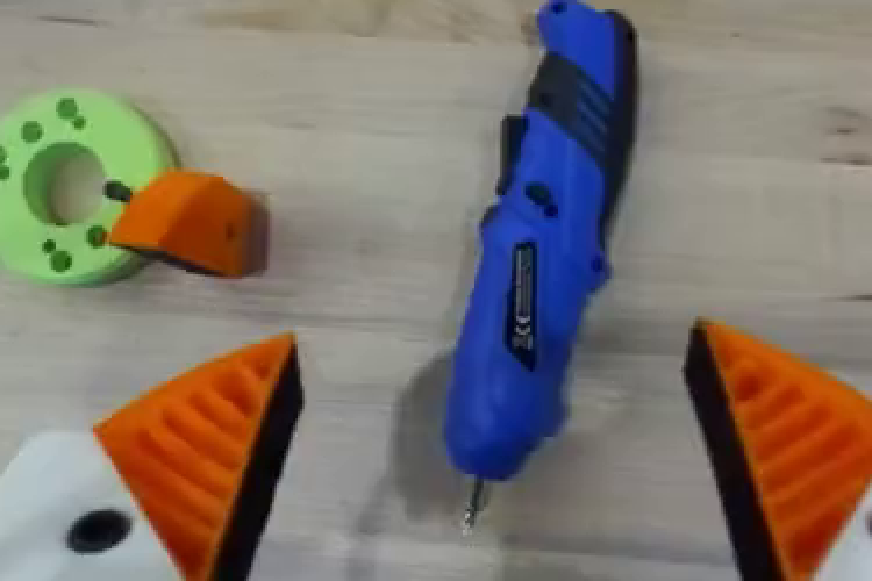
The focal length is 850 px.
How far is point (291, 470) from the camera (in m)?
0.380
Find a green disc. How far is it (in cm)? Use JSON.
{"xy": [70, 122], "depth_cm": 38.2}
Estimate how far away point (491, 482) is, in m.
0.376
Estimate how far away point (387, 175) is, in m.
0.390
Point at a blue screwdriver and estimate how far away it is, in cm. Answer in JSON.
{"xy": [570, 138], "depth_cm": 34.9}
